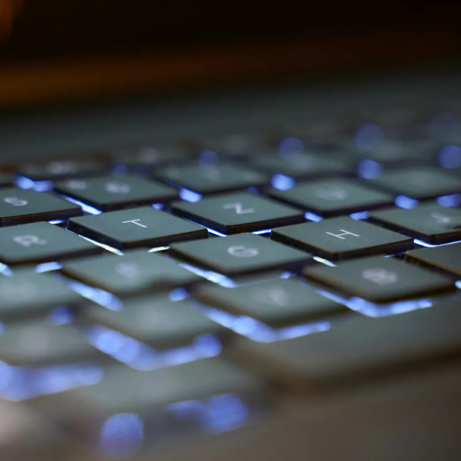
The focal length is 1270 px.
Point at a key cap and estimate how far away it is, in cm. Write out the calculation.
Position in the image: (154, 404)
Endpoints: (32, 406), (259, 391)
Size in the image = sqrt((259 - 32)^2 + (406 - 391)^2) = 227 px
True size ≈ 2.3 cm
Distance = focal length * true size / size in the image = 1270 * 2.3 / 227 = 12.9 cm
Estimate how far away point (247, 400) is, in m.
0.13
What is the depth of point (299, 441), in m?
0.13
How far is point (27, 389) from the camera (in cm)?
13.0
